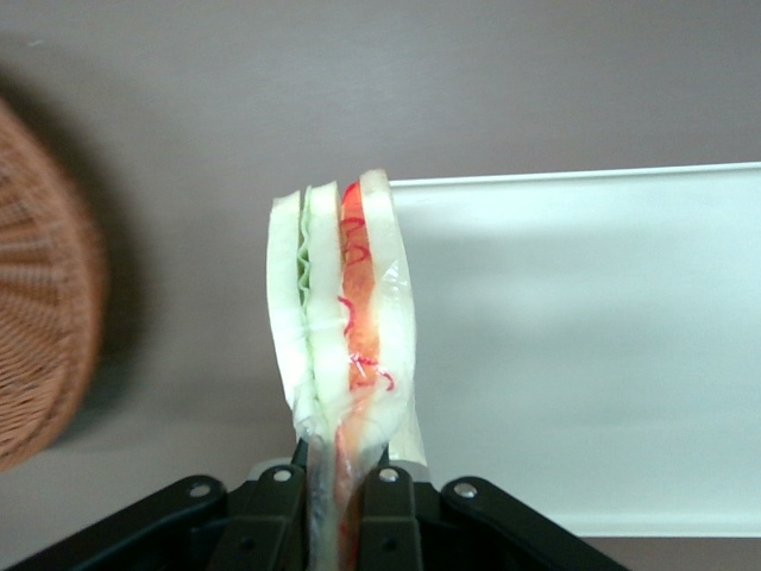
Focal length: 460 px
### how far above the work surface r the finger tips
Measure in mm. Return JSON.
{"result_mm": 158}

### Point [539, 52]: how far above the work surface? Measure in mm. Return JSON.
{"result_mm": 0}

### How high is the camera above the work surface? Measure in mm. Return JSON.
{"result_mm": 301}

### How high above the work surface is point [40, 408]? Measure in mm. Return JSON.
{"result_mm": 37}

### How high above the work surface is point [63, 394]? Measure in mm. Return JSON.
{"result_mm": 52}

